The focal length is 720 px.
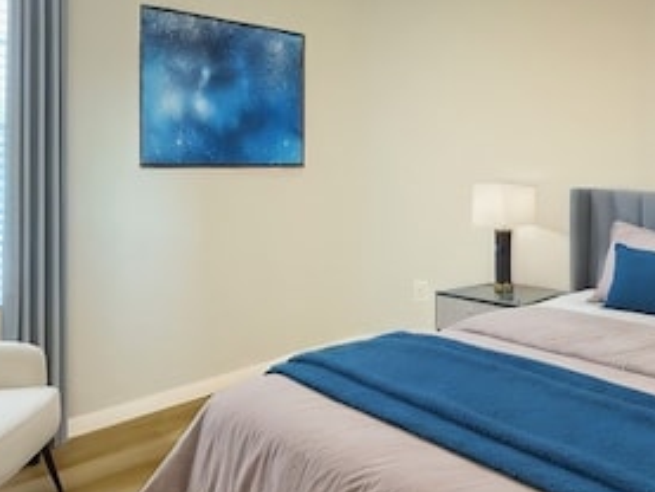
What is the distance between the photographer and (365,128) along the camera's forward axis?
4733mm

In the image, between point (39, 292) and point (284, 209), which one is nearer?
point (39, 292)

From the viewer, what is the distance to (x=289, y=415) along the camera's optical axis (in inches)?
91.5

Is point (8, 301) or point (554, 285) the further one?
point (554, 285)

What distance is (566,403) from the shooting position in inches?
84.5

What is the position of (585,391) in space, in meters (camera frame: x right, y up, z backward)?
(0.81, -0.45, -2.22)

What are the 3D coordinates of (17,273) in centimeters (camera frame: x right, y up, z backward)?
(-130, -9, -344)

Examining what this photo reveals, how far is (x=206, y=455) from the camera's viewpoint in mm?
2518

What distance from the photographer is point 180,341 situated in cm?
411

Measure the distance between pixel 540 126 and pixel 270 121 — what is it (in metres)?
1.63

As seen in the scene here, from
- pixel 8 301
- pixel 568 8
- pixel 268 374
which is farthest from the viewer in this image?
pixel 568 8

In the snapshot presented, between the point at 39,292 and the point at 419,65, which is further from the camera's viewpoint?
the point at 419,65

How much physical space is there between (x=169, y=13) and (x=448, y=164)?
185 cm

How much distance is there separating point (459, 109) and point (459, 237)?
810 mm

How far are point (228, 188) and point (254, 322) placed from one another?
0.81 m

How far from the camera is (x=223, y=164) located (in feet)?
13.5

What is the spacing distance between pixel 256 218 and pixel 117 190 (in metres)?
0.85

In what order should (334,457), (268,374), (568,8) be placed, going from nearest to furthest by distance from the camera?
(334,457), (268,374), (568,8)

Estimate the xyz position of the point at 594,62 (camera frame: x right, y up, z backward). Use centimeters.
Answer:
(161, 111, -404)

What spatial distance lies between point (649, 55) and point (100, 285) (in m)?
3.23

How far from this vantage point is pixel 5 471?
279 centimetres

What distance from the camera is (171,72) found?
3853 mm

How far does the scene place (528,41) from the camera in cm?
418
